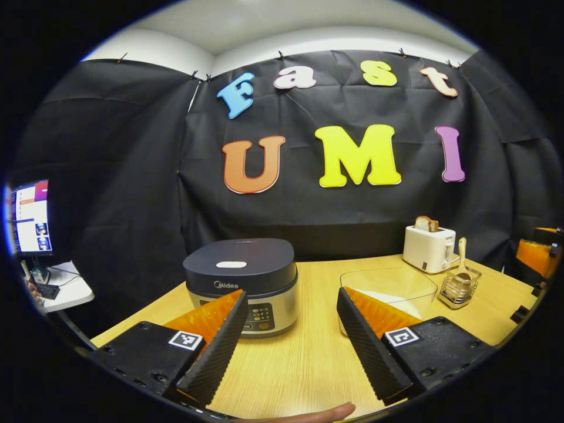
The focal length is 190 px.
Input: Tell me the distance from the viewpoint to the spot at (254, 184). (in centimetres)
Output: Approximately 79 centimeters.
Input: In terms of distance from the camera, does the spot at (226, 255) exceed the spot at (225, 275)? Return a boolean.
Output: True
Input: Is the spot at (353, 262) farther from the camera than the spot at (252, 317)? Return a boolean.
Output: True
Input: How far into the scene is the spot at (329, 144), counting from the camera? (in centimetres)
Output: Approximately 69 centimeters.
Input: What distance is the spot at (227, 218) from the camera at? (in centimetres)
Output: Approximately 81 centimeters.
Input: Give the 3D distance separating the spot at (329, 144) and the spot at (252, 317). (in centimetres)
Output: Approximately 71 centimeters.
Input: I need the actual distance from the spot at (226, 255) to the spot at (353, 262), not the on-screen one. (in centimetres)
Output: Approximately 53 centimeters.
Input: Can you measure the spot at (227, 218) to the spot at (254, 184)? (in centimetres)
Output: Approximately 21 centimeters.
